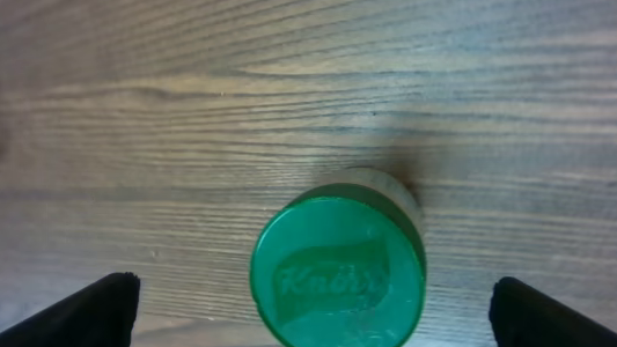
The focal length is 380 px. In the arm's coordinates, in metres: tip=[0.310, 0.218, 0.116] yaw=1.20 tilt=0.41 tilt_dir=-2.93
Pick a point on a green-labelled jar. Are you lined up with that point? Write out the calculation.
Green-labelled jar: pixel (338, 255)
Going straight down, the gripper lands at: (340, 248)
Offset right in the image ~ -0.001 m
Offset up in the image ~ -0.003 m
Image right, in the arm's axes = (cos(yaw), sin(yaw)) = (cos(1.20), sin(1.20)) = (0.362, 0.932)
Image up, in the arm's axes = (-sin(yaw), cos(yaw)) = (-0.932, 0.362)
Move = offset right * image right + offset up * image up = -0.001 * (0.362, 0.932) + (-0.003) * (-0.932, 0.362) = (0.002, -0.002) m
Target = tip + move = (0.310, 0.218) + (0.002, -0.002) = (0.312, 0.216) m
Distance to move = sqrt(0.002**2 + (-0.002)**2) = 0.003 m
Lined up (within 0.02 m)? 0.003 < 0.02, so yes
